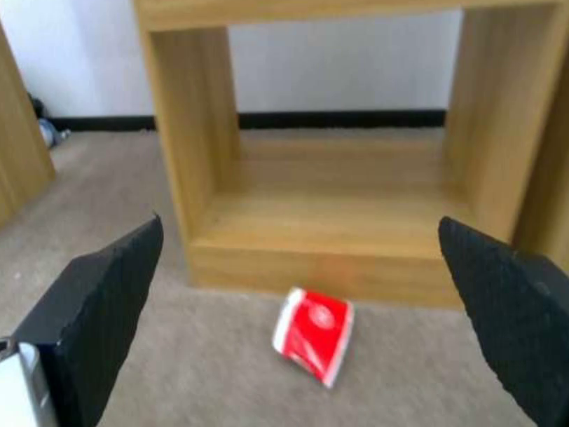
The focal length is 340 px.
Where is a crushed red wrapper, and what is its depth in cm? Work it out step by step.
Position in the image: (313, 334)
Endpoints: (275, 326), (347, 347)
Size in pixels = √((347 - 275)² + (347 - 326)²) = 75 px
True size ≈ 12.7 cm
Distance = focal length · true size / size in pixels = 340 · 12.7 / 75 = 57.6 cm
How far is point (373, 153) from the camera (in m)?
0.874
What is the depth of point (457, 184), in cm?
74.2
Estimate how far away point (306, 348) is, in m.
0.570
